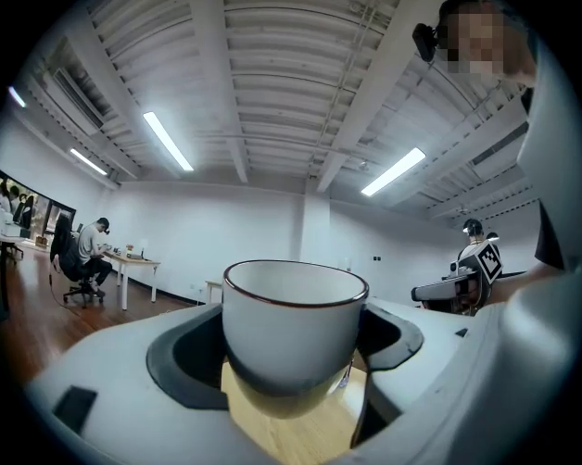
Report the point-to-point distance between the surface at 310,259 and the surface at 222,160. In m, please. Reply in plain English.
=> They're about 2.47 metres apart.
Distance of the surface at 237,133 from the lens? In m, please. Reply in plain English.
=> Roughly 1.58 metres.
the depth at the surface at 222,160? In m, please. Reply in plain English.
=> 2.34 metres.
What's the camera's distance to the surface at 326,159? In m, please. Reply in plain English.
=> 2.06 metres, roughly.
